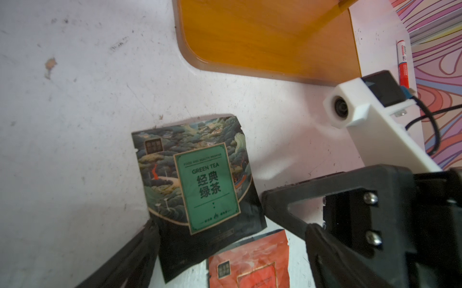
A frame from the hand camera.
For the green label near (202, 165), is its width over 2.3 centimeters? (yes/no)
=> Yes.
